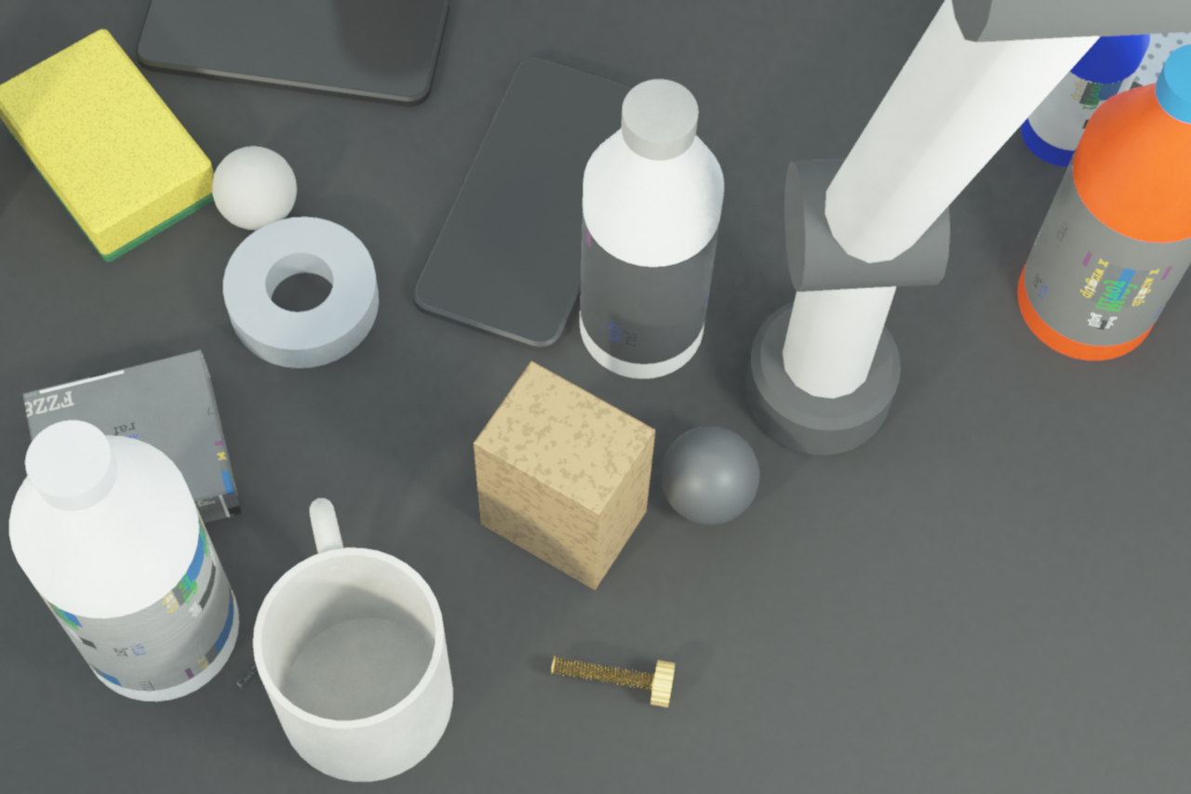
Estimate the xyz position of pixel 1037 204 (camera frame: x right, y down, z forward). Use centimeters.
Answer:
(21.9, -9.5, 96.4)

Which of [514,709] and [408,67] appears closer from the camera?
[514,709]

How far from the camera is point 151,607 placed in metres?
0.75

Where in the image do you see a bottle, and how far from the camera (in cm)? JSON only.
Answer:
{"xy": [124, 562], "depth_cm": 72.5}

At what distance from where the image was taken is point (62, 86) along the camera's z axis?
94.7cm

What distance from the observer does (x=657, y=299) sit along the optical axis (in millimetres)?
849

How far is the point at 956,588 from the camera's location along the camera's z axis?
876 millimetres

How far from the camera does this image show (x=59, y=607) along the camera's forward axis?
749 millimetres

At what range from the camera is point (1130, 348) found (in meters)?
0.93

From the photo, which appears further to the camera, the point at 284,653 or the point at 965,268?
the point at 965,268

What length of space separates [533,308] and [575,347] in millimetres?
27

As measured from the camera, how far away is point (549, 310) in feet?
3.03

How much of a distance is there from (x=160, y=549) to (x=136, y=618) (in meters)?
0.04

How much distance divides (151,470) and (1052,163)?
483 mm

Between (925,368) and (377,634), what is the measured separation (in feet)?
0.94

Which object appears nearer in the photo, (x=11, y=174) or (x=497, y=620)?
(x=497, y=620)

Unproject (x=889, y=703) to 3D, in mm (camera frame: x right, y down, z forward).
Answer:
(128, 134, 852)

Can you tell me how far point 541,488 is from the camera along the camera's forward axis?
0.80 meters
